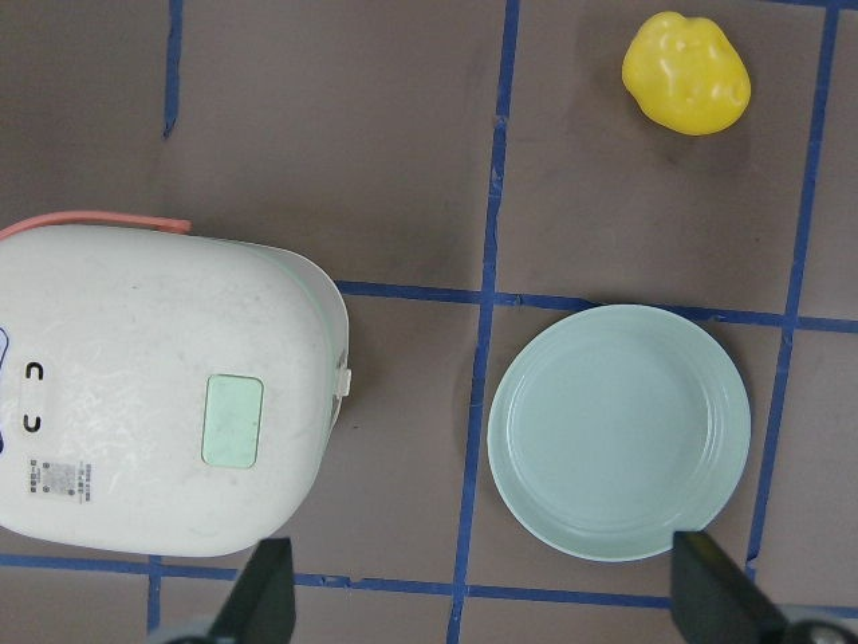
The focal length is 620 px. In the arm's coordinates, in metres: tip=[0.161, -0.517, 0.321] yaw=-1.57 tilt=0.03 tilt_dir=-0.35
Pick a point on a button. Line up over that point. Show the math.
Button: at (233, 396)
Where the gripper would land: (444, 369)
Gap right in the picture: about -0.105 m
Gap up in the picture: about 0.016 m (measured parallel to the ground, though from here the point appears below the landing spot)
Picture right, in the arm's axes = (cos(yaw), sin(yaw)) = (cos(-1.57), sin(-1.57)) = (0.001, -1.000)
Picture up, in the arm's axes = (-sin(yaw), cos(yaw)) = (1.000, 0.001)
Move = gap right * picture right + gap up * picture up = -0.105 * (0.001, -1.000) + 0.016 * (1.000, 0.001) = (0.016, 0.105) m
Goal = tip + move = (0.161, -0.517) + (0.016, 0.105) = (0.177, -0.412) m
Length of the move = sqrt(0.016^2 + 0.105^2) = 0.106 m
Lined up before moving (within 0.02 m)? 0.106 >= 0.02, so no
